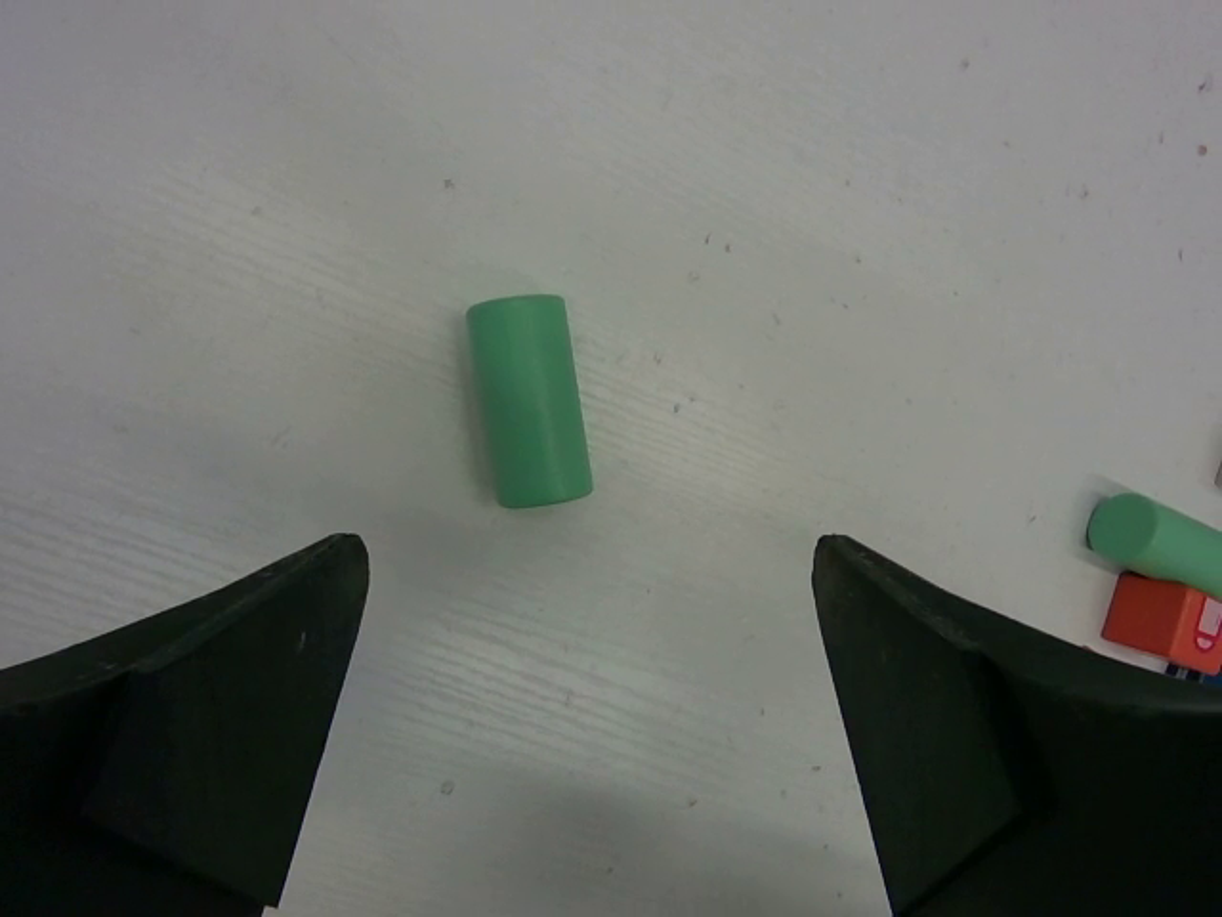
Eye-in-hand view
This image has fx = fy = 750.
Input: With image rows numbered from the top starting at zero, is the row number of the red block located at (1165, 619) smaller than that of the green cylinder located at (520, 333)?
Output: no
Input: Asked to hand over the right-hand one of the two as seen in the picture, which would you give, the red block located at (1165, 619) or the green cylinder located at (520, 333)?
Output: the red block
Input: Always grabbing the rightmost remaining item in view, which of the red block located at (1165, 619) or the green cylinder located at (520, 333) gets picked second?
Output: the green cylinder
